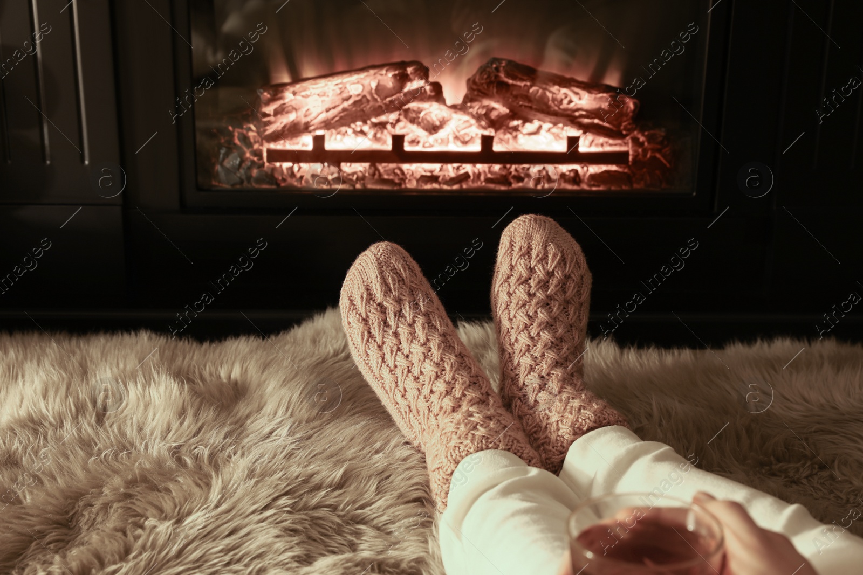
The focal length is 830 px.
Operator: How far into the scene is the knitted sock at <422, 366>, counting from the camera?
Robot: 30.0 in
Operator: How far into the scene is the point at <204, 62>, counting from the camera?
Robot: 40.0 in
Operator: How far into the scene is the burning log at <344, 99>, counting from the camera?
Robot: 41.3 in
Operator: How far into the scene is the point at <646, 194>, counting from the camera?
Robot: 40.7 in
Operator: How far into the scene is the point at <254, 230>, counting from the camera?
Robot: 40.6 in
Operator: How far into the scene is the point at <311, 164>, counting from the camera?
Robot: 41.6 in
Operator: How far is the burning log at <344, 99> away from the knitted sock at <422, 366>?
Robot: 17.2 in
Operator: How far apart, point to point, are the point at <204, 62> and the point at <311, 164>?
Robot: 7.0 in
